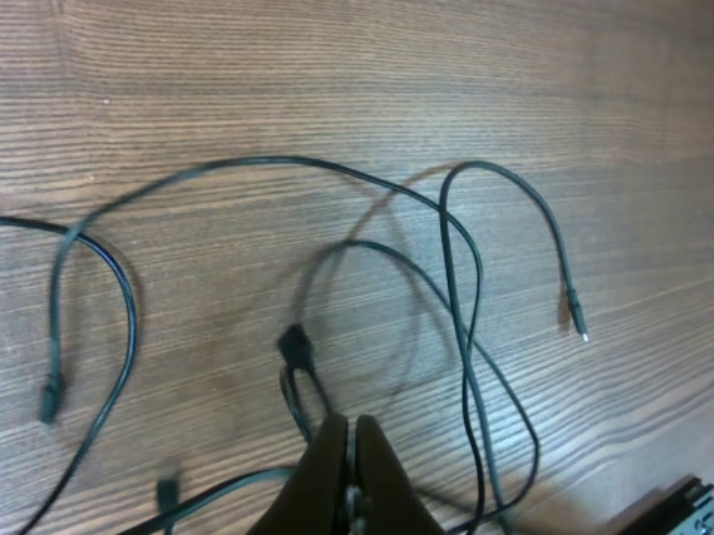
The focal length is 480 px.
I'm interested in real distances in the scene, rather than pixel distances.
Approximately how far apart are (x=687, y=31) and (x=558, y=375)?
316 mm

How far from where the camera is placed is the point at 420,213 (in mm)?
292

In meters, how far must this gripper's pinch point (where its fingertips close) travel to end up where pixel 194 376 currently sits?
0.162

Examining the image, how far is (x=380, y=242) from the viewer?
28.1 centimetres

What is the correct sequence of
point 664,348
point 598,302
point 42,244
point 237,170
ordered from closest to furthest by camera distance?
point 42,244, point 237,170, point 598,302, point 664,348

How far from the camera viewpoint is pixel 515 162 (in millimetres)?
327

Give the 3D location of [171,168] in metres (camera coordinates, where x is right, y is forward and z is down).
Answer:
(-0.084, 0.220, -0.045)

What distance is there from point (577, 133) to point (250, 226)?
10.14 inches

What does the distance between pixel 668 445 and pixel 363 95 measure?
469mm

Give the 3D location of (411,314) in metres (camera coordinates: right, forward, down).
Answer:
(0.034, 0.298, 0.029)

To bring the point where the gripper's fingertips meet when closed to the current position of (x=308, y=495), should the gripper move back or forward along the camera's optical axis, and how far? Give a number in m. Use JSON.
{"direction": "back", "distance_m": 0.033}

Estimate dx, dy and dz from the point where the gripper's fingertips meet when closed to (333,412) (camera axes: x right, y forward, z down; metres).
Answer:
(-0.012, 0.183, 0.050)

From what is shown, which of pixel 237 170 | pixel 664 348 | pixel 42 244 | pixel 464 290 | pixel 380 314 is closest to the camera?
pixel 42 244

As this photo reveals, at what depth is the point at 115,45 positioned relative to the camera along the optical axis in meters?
0.203

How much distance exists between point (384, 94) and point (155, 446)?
0.219 m

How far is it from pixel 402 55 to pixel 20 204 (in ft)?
0.669

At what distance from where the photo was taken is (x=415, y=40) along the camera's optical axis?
27.6cm

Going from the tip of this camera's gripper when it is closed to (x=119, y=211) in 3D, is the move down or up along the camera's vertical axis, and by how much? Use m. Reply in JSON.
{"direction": "up", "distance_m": 0.058}

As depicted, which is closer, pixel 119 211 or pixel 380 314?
pixel 119 211

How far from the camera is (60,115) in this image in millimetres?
196

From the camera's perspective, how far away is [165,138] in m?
0.217

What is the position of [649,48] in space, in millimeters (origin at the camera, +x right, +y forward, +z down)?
(236, 387, -177)

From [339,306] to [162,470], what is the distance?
0.121 meters

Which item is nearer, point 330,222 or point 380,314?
point 330,222

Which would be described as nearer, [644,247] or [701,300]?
[644,247]

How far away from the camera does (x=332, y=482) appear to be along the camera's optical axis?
0.066m

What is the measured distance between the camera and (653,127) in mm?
403
